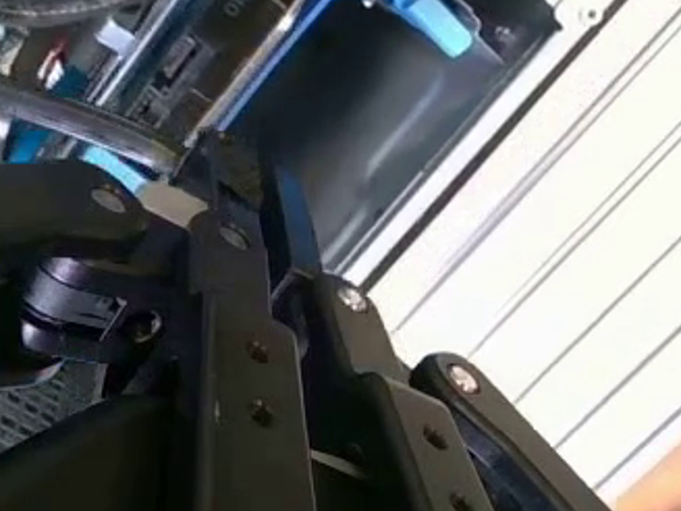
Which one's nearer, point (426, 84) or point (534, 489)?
point (534, 489)
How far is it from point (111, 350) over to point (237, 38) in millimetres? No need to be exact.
90
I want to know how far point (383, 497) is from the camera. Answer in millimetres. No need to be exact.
88
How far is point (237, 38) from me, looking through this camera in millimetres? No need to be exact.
174
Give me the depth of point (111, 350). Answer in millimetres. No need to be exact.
106
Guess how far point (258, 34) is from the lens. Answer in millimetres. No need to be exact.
177
